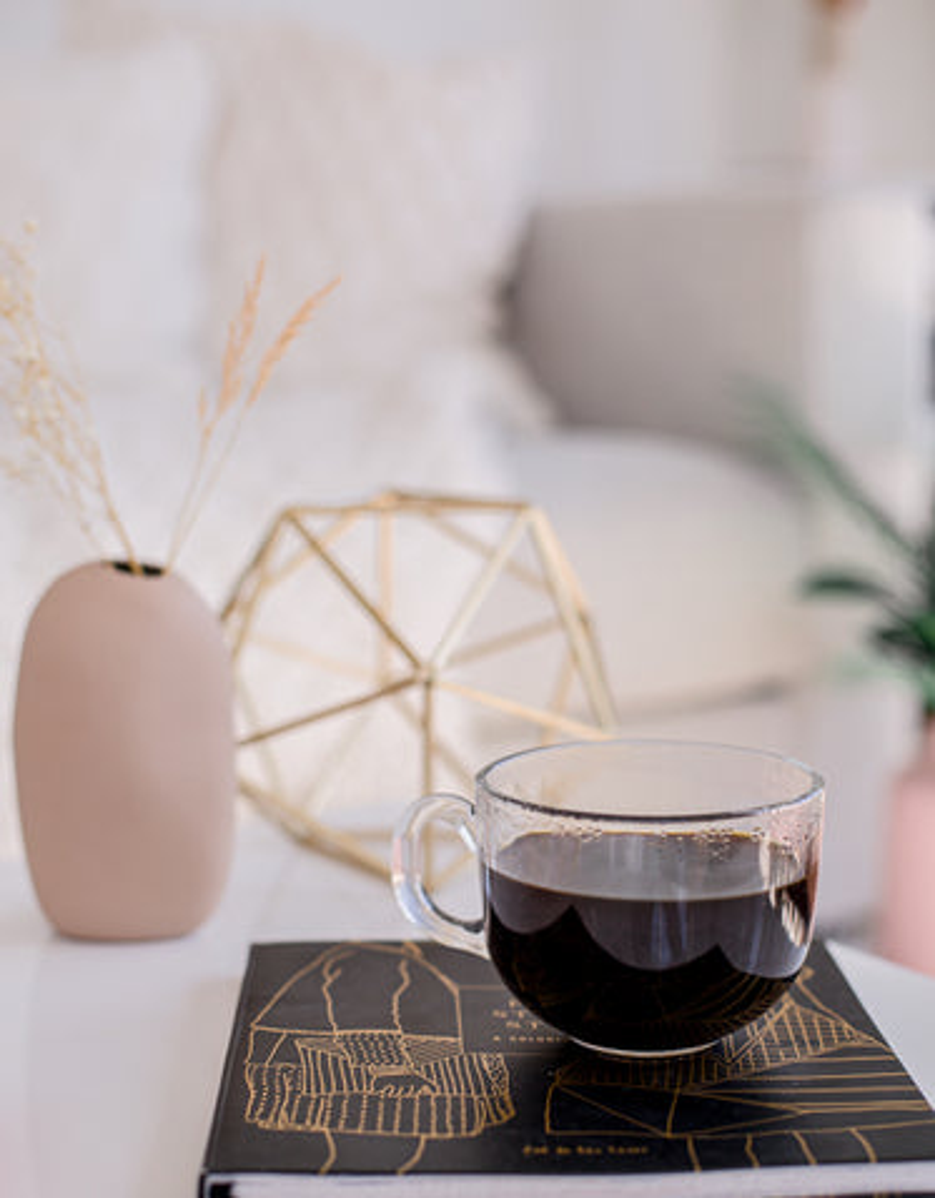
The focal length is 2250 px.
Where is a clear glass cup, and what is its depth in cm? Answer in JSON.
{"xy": [635, 885], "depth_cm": 69.0}
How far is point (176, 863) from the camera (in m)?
0.818
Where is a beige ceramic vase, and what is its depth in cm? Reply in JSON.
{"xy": [126, 753], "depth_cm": 80.7}
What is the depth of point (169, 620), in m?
0.815
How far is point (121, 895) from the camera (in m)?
0.818
